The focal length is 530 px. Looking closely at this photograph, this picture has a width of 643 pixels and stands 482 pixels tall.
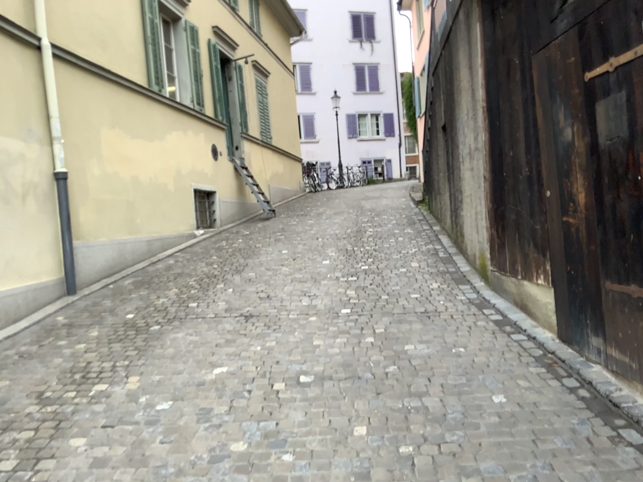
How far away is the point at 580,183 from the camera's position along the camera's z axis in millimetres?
3408

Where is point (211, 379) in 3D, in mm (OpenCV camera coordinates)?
(-714, 937, 3602)

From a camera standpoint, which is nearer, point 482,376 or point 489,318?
point 482,376

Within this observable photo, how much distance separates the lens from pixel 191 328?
471 centimetres

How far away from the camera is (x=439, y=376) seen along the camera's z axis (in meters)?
3.46

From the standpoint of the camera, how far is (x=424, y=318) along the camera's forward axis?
4.58 meters

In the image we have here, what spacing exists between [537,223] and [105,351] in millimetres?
3575

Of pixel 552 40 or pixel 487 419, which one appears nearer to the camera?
pixel 487 419

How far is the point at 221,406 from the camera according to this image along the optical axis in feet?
10.5

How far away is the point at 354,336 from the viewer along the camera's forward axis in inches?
168

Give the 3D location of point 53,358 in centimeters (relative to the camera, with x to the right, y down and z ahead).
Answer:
(-212, 95, 427)

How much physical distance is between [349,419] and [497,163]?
298 centimetres

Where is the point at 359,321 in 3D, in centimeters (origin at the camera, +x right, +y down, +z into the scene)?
(38, 70, 463)

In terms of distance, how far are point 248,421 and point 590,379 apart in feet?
6.96

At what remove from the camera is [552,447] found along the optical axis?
2.61 m

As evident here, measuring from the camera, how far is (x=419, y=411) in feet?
9.92

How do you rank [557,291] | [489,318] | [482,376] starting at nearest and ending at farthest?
[482,376] < [557,291] < [489,318]

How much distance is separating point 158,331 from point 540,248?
3.28m

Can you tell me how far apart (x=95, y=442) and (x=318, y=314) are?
96.0 inches

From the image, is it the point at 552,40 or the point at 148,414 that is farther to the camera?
the point at 552,40

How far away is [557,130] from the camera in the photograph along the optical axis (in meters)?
3.64

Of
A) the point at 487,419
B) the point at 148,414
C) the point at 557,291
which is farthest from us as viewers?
the point at 557,291

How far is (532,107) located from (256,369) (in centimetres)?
282
